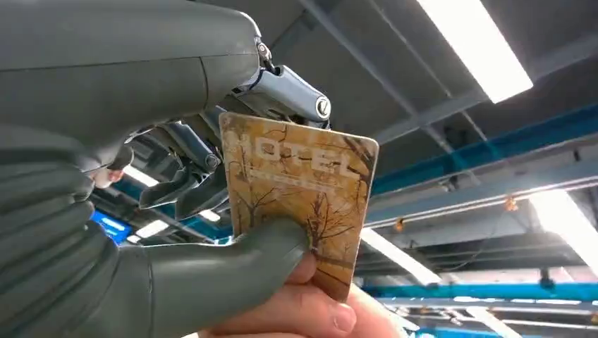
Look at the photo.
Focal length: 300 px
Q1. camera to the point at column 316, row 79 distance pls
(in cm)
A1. 223.1cm

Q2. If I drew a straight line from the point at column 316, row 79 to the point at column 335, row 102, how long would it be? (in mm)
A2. 230mm

